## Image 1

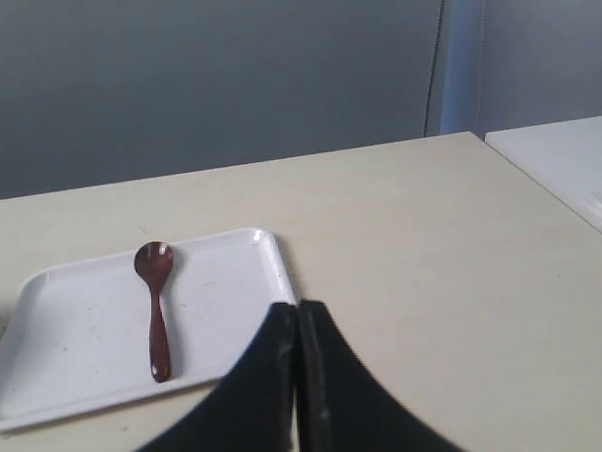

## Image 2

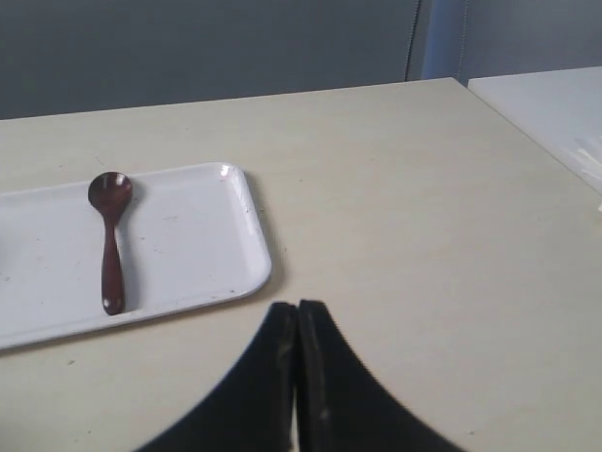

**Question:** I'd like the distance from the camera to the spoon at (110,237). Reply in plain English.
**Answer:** Around 16 inches.

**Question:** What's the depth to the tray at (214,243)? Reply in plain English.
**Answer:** Close to 16 inches.

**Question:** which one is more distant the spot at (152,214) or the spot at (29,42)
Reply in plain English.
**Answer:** The spot at (29,42) is more distant.

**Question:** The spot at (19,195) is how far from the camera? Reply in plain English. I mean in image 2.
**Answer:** Around 18 inches.

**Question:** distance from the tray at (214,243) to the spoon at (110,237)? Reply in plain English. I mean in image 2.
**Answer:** Roughly 3 inches.

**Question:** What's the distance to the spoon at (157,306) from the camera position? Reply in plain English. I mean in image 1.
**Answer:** About 17 inches from the camera.

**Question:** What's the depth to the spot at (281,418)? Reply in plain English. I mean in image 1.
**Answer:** 3 inches.

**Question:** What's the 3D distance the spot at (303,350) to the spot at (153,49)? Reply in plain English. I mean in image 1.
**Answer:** About 32 inches apart.

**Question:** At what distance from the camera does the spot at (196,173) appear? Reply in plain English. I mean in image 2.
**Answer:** Around 19 inches.

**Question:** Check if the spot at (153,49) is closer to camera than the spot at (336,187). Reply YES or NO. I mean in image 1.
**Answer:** NO

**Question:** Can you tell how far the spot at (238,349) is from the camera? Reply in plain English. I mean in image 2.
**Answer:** 13 inches, roughly.

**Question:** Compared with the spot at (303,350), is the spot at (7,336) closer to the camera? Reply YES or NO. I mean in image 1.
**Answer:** NO

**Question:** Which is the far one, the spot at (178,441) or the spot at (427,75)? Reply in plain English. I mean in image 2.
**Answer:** It's the spot at (427,75).

